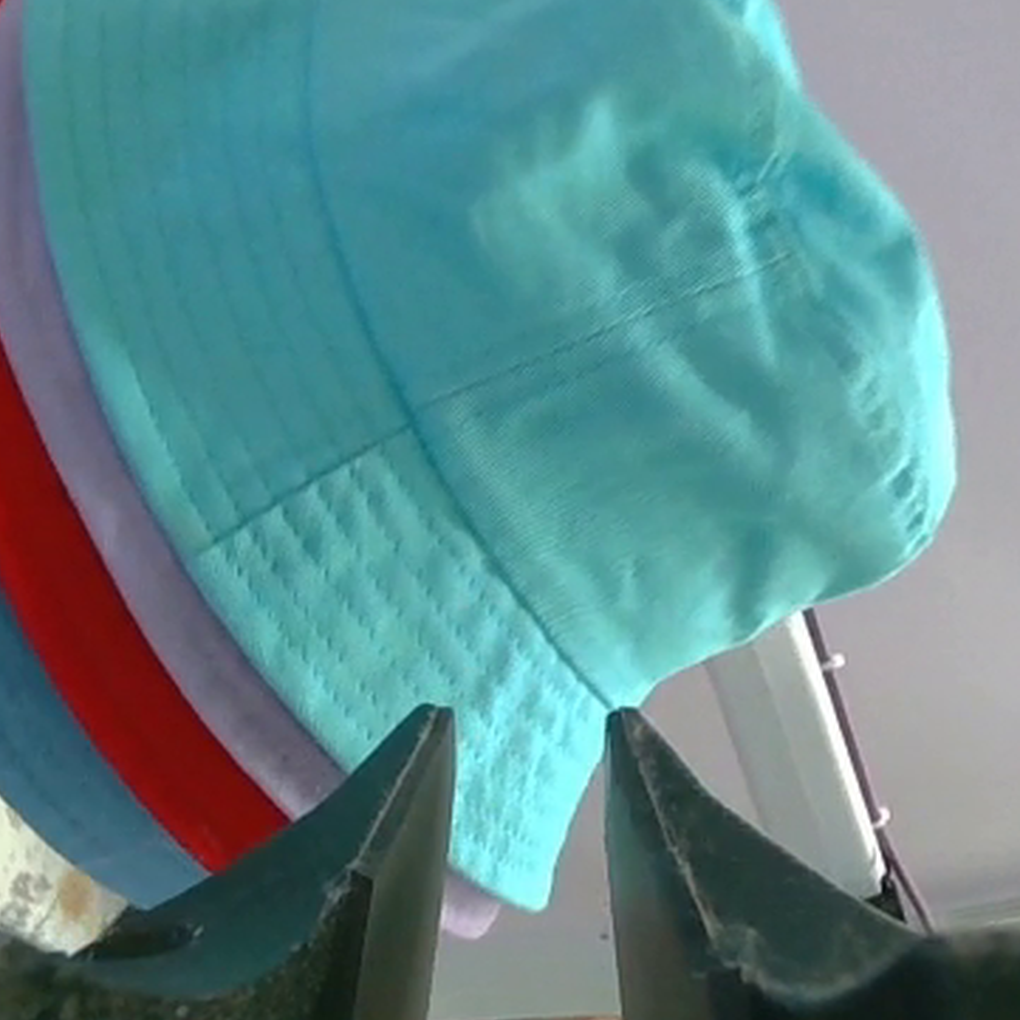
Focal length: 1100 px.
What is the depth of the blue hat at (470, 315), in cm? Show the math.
Real span ≈ 13.9 cm
Opposite edges: (151, 508), (815, 109)
Span in pixels = √((815 - 151)² + (508 - 109)²) = 775 px
Distance from the camera = focal length · real span / span in pixels = 1100 · 13.9 / 775 = 19.7 cm
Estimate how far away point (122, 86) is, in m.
0.20
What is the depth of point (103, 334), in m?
0.19
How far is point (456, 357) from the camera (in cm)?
19.5
